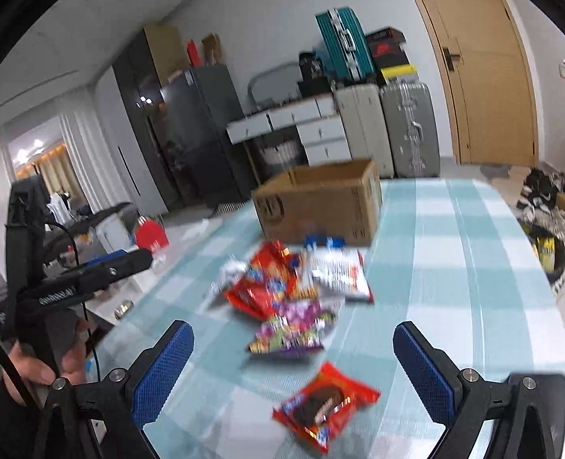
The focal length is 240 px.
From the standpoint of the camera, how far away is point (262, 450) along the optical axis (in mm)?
150

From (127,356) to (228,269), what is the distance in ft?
0.83

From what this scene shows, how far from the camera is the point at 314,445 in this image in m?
0.14

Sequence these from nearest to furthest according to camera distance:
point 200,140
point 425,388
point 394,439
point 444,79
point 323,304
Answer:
point 425,388, point 394,439, point 323,304, point 444,79, point 200,140

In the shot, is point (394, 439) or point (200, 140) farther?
point (200, 140)

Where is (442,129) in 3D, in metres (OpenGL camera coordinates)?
(1.465, 0.988, -1.775)

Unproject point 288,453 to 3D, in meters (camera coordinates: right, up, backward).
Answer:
(0.003, -0.191, -0.142)

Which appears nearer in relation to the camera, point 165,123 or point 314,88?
point 314,88

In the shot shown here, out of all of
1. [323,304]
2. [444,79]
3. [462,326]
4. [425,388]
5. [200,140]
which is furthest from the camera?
[200,140]

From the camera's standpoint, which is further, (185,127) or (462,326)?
(185,127)

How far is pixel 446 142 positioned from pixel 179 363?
2.52 metres

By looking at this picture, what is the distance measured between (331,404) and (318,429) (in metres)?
0.03

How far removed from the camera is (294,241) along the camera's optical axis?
1.463 feet

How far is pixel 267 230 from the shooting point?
0.47 meters

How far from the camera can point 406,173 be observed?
1.71 m

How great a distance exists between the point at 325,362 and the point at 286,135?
7.046 ft

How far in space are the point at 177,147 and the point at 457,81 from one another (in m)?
3.03

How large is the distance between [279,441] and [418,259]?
29.7 cm

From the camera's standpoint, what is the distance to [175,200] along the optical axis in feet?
10.13

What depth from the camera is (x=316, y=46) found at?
181.6cm

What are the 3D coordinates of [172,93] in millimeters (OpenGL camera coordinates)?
(-1201, 1518, -2155)

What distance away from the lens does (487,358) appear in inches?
5.74

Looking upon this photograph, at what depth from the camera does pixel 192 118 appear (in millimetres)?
2243
